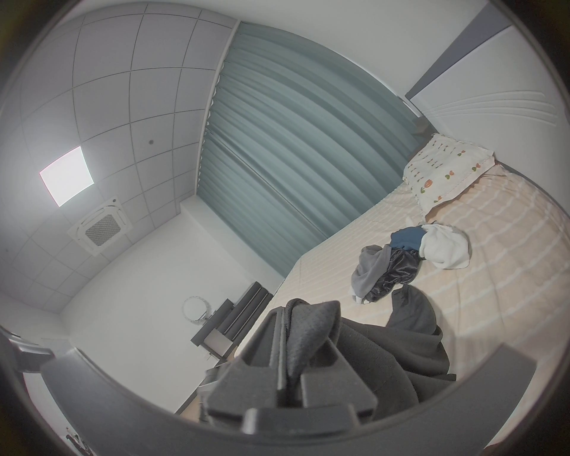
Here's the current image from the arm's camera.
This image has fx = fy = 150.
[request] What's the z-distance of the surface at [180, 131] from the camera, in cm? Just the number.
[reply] 175.6
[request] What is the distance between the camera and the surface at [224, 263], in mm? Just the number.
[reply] 3217
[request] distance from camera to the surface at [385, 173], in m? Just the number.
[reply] 1.322
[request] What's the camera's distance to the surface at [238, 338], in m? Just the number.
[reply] 2.397
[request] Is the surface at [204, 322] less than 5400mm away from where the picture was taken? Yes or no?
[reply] Yes.
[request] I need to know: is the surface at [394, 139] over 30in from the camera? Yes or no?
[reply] Yes.
